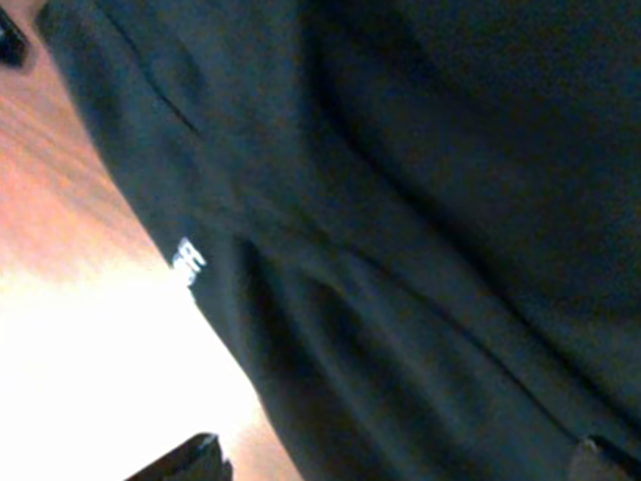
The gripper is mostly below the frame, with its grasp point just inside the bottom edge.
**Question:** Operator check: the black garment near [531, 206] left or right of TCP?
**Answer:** Right.

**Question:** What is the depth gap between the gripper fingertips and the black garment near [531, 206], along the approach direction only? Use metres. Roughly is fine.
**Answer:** Roughly 0.10 m.

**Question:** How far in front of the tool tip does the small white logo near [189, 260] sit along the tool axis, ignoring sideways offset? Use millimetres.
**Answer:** Roughly 140 mm.

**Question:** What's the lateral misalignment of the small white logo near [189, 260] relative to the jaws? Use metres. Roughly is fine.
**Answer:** 0.10 m to the left.

